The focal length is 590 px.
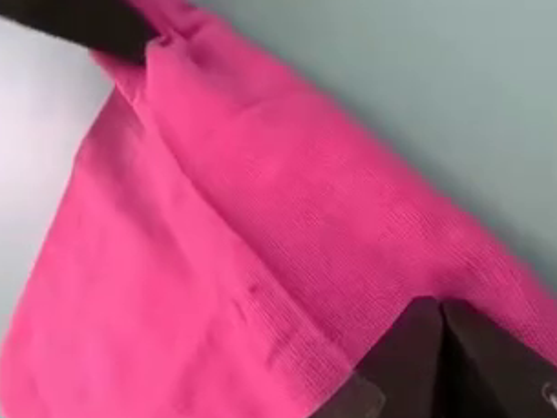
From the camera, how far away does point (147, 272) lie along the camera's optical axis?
193 mm

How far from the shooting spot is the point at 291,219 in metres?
0.149

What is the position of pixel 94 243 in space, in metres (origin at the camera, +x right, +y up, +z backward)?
(-0.062, -0.012, -0.219)

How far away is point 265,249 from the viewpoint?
0.497 ft

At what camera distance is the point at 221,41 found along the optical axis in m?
0.185

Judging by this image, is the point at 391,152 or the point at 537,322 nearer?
the point at 537,322

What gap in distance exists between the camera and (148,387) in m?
0.181

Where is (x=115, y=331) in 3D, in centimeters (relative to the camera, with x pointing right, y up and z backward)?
(-5.1, -3.9, -19.9)

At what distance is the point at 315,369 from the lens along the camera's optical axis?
0.432 feet

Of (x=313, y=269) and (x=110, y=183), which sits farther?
(x=110, y=183)

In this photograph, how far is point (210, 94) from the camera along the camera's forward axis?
0.176m

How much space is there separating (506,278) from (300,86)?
0.080 meters

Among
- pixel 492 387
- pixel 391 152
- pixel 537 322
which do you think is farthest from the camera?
pixel 391 152

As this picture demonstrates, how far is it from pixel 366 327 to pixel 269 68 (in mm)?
81

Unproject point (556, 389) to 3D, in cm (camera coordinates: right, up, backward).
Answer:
(3.3, -2.1, -6.5)

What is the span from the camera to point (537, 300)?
0.101 metres

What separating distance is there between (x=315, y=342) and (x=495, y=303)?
0.045 meters

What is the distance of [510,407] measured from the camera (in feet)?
0.205

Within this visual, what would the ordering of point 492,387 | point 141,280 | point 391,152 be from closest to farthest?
1. point 492,387
2. point 391,152
3. point 141,280

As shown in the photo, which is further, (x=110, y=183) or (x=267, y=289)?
(x=110, y=183)

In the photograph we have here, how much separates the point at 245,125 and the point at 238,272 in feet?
0.134

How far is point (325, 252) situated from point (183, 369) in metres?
0.059
